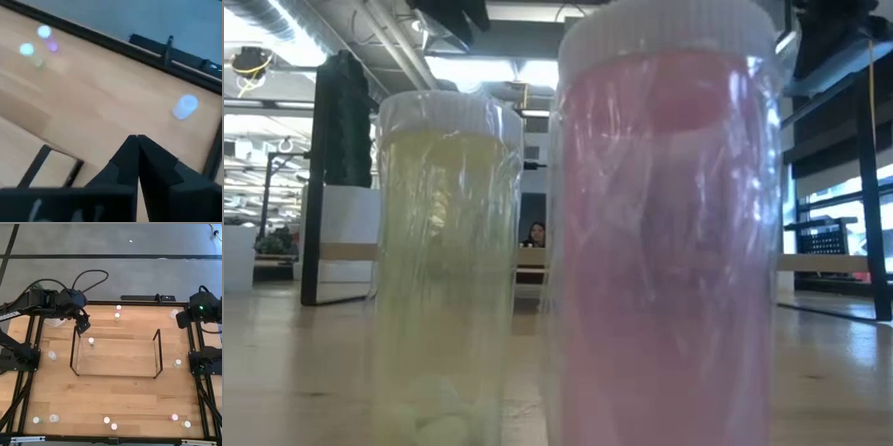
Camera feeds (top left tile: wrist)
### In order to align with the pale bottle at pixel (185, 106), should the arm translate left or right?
right

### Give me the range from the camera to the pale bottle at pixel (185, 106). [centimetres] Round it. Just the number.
36

